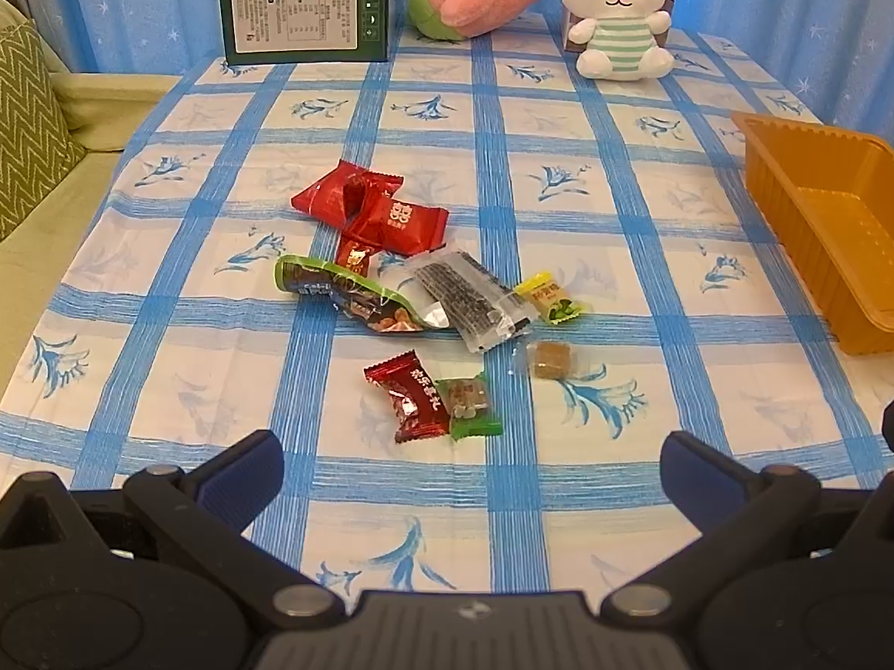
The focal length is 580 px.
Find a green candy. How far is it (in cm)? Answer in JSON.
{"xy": [471, 406], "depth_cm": 30.4}
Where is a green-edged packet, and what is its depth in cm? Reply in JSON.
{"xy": [350, 294], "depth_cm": 34.0}
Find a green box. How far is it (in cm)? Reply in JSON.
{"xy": [304, 1], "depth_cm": 57.0}
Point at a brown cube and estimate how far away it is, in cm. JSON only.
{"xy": [552, 360], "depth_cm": 33.5}
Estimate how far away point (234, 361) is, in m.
0.327
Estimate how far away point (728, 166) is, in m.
0.521
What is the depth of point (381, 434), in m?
0.303
